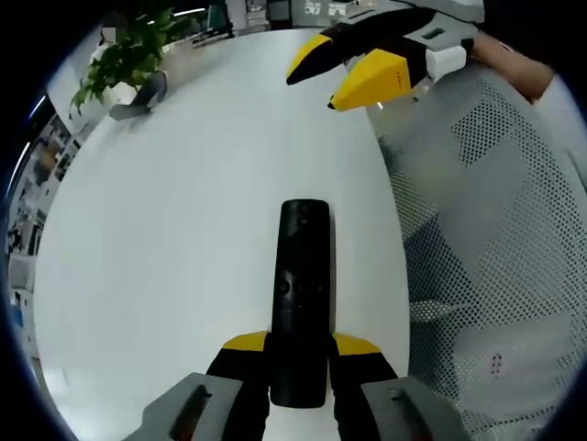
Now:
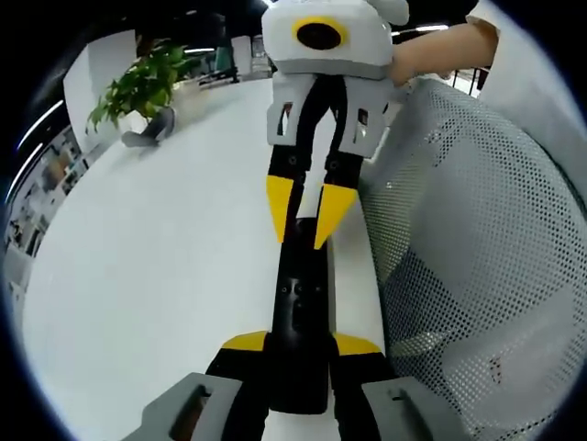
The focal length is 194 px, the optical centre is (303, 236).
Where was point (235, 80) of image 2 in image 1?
[230, 35]
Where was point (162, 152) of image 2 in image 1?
[156, 118]
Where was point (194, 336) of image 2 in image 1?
[219, 332]
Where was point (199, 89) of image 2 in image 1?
[192, 48]
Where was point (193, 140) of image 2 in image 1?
[190, 102]
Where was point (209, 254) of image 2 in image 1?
[223, 238]
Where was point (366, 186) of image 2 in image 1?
[390, 155]
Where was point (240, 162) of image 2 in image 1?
[247, 124]
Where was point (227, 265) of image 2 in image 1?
[245, 251]
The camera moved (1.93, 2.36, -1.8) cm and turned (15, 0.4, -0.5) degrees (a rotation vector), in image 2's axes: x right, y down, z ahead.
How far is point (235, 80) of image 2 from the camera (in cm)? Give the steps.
In image 1: (230, 35)
Lens distortion: too large to triangulate
Depth: about 124.6 cm
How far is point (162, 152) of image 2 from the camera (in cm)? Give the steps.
In image 1: (156, 118)
Lens distortion: too large to triangulate
Depth: about 32.8 cm
